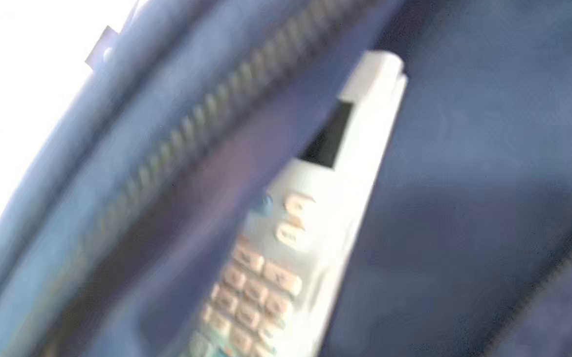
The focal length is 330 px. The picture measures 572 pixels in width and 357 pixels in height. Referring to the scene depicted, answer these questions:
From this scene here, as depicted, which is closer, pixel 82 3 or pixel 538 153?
pixel 538 153

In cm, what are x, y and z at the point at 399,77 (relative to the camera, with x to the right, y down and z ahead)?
(3.4, -2.8, 10.3)

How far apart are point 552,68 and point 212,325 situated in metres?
0.126

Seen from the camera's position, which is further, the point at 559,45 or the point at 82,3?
the point at 82,3

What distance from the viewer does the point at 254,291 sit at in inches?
4.35

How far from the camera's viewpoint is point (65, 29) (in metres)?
0.534

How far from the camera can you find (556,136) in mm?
94

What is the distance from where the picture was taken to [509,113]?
0.100 metres

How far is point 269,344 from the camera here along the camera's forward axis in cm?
10.6

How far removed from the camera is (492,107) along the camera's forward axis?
0.102m

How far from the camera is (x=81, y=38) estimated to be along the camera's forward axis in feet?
1.820

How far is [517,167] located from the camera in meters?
0.098

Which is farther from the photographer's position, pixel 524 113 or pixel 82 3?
pixel 82 3

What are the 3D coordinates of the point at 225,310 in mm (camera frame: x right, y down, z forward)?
(-21, 43, 112)
